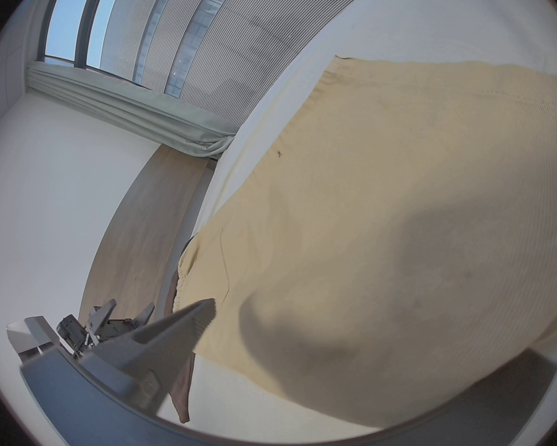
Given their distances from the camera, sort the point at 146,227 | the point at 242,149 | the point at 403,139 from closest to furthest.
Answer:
the point at 403,139 < the point at 242,149 < the point at 146,227

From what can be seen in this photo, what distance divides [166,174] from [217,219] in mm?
984

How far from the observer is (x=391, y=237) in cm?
6.2

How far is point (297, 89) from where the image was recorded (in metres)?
0.280

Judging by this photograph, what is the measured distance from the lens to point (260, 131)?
38.5 cm

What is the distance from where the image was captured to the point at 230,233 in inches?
8.68

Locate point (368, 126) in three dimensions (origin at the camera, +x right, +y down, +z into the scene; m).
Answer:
(0.059, -0.064, 0.093)

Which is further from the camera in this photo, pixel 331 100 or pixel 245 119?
pixel 245 119

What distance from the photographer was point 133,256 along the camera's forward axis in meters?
0.708

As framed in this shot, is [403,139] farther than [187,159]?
No

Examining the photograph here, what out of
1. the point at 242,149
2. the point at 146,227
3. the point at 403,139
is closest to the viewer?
the point at 403,139

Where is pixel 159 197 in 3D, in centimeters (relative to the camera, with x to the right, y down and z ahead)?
(-72.2, -14.6, 89.5)

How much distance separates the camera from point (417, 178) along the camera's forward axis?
0.185 ft

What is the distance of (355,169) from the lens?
92 millimetres

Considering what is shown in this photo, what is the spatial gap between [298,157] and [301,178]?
0.032m

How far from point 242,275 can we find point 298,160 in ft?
0.425

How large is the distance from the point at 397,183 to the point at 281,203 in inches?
4.11

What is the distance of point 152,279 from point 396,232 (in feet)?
3.262

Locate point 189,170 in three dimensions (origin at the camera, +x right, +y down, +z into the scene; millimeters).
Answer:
(-623, -361, 1068)

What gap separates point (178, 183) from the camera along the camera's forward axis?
3.256ft

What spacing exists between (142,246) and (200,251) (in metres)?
0.731

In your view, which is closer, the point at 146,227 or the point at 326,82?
the point at 326,82

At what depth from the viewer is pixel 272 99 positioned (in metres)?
0.477
